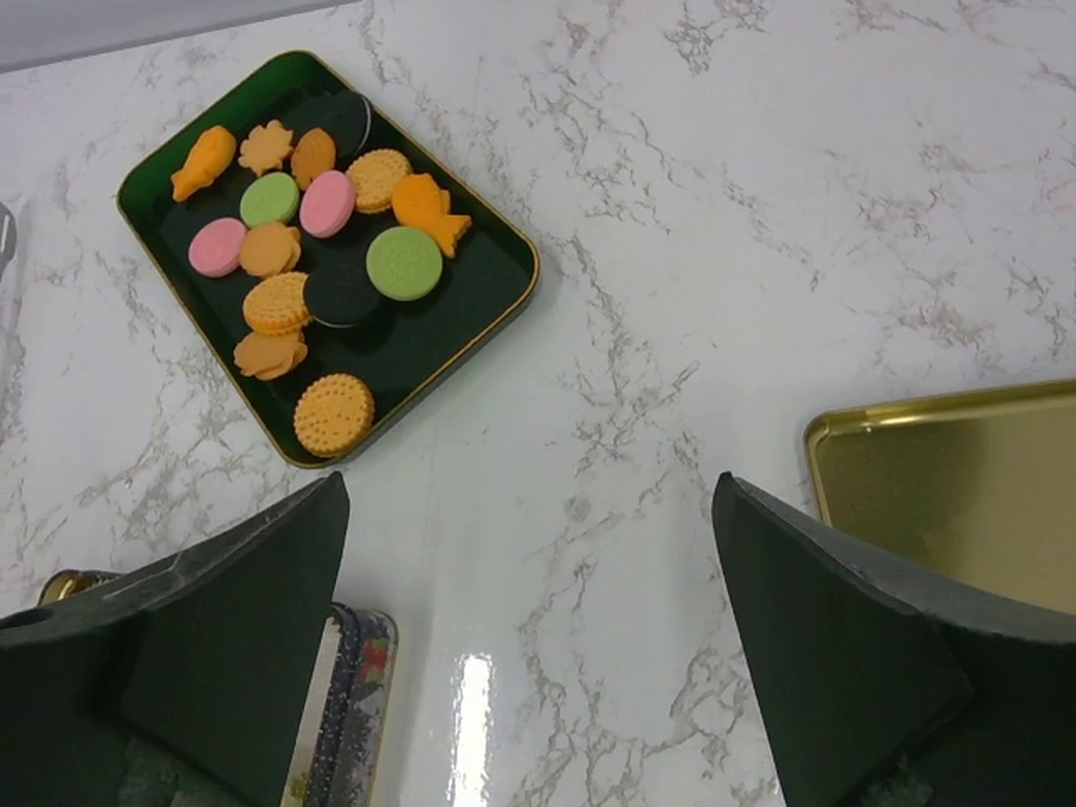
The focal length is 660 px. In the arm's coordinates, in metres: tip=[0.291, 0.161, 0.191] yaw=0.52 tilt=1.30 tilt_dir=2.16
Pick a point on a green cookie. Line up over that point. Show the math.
Green cookie: at (406, 256)
Where the gripper would land: (626, 602)
Gap right in the picture ≈ -0.112 m
Gap up in the picture ≈ 0.198 m
Picture right, in the arm's axes = (cos(yaw), sin(yaw)) = (cos(0.52), sin(0.52)) = (0.868, 0.497)
Picture up, in the arm's axes = (-sin(yaw), cos(yaw)) = (-0.497, 0.868)
Move = gap right × picture right + gap up × picture up = -0.112 × (0.868, 0.497) + 0.198 × (-0.497, 0.868) = (-0.196, 0.116) m
New position = tip + move = (0.291, 0.161) + (-0.196, 0.116) = (0.095, 0.277) m
Length of the move = √((-0.196)² + 0.116²) = 0.228 m
Lined up before moving (within 0.02 m)? 0.228 ≥ 0.02, so no
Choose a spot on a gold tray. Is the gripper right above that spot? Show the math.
Gold tray: at (959, 483)
Where the gripper would land: (626, 602)
Gap right in the picture ≈ 0.152 m
Gap up in the picture ≈ 0.044 m
Picture right, in the arm's axes = (cos(yaw), sin(yaw)) = (cos(0.52), sin(0.52)) = (0.868, 0.497)
Picture up, in the arm's axes = (-sin(yaw), cos(yaw)) = (-0.497, 0.868)
Move = gap right × picture right + gap up × picture up = 0.152 × (0.868, 0.497) + 0.044 × (-0.497, 0.868) = (0.110, 0.114) m
New position = tip + move = (0.291, 0.161) + (0.110, 0.114) = (0.401, 0.275) m
Length of the move = √(0.110² + 0.114²) = 0.158 m
Lined up (within 0.02 m)? 0.158 ≥ 0.02, so no
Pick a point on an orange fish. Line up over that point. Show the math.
Orange fish: at (421, 202)
Where the gripper would land: (626, 602)
Gap right in the picture ≈ -0.107 m
Gap up in the picture ≈ 0.238 m
Picture right, in the arm's axes = (cos(yaw), sin(yaw)) = (cos(0.52), sin(0.52)) = (0.868, 0.497)
Picture up, in the arm's axes = (-sin(yaw), cos(yaw)) = (-0.497, 0.868)
Move = gap right × picture right + gap up × picture up = -0.107 × (0.868, 0.497) + 0.238 × (-0.497, 0.868) = (-0.211, 0.153) m
New position = tip + move = (0.291, 0.161) + (-0.211, 0.153) = (0.080, 0.314) m
Length of the move = √((-0.211)² + 0.153²) = 0.261 m
Lined up before moving (within 0.02 m)? 0.261 ≥ 0.02, so no
